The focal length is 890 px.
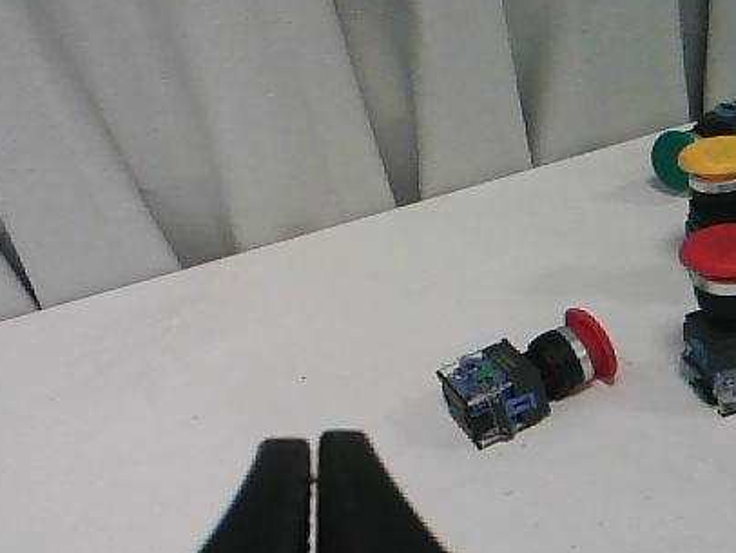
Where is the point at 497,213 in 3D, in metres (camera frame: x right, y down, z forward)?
(0.091, -0.045, 0.631)

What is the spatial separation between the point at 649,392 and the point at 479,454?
0.086 metres

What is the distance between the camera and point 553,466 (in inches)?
15.72

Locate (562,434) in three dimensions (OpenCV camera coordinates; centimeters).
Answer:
(9.0, 7.3, 41.5)

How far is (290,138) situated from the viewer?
1.985ft

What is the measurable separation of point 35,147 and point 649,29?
41.5cm

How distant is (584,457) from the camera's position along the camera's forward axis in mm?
399

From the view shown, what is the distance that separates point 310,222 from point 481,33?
0.174 metres

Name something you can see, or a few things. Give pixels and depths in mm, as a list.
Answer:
- yellow button (720, 182): 430 mm

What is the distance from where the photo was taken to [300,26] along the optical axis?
1.858ft

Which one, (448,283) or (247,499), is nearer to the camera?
(247,499)

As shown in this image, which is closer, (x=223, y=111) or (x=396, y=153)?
(x=223, y=111)

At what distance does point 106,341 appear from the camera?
623 millimetres

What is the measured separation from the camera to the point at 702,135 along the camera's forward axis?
1.823ft

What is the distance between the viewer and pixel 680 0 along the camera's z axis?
0.614m

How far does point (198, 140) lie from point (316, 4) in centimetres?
12.2

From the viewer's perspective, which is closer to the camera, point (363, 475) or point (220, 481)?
point (363, 475)

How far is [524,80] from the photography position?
63.7cm
